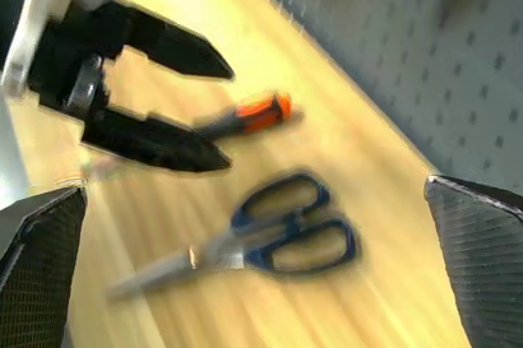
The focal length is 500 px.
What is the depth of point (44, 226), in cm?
8.1
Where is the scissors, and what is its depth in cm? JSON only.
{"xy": [299, 227], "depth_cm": 35.3}
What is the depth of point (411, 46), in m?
0.380
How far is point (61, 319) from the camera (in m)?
0.087
